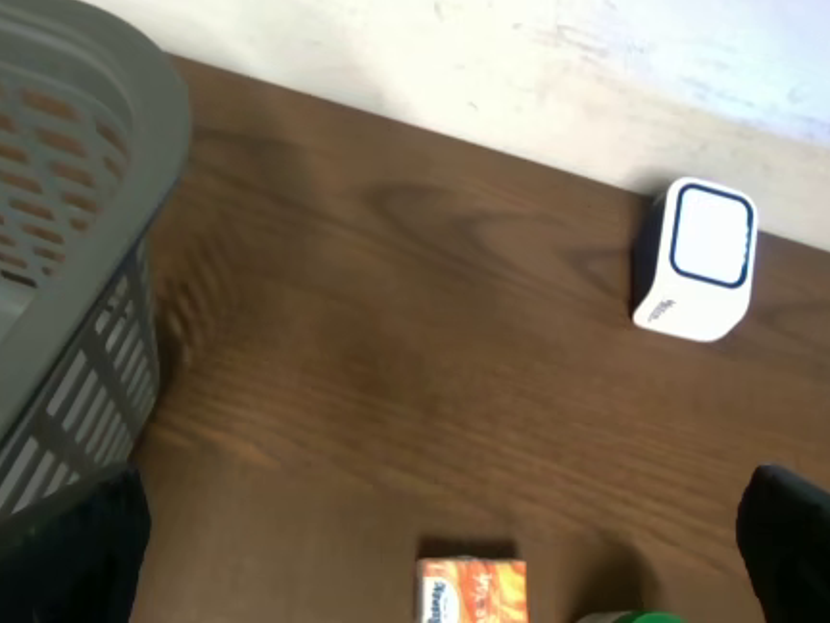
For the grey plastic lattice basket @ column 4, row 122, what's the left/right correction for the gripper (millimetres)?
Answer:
222 mm left
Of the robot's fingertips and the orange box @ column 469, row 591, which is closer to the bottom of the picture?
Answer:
the orange box @ column 469, row 591
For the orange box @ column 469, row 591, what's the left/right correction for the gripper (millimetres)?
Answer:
20 mm right
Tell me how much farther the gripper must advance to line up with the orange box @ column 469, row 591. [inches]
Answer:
7.9 in
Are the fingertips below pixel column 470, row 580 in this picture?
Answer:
no
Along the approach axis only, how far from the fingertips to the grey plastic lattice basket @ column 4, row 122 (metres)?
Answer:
0.248 m
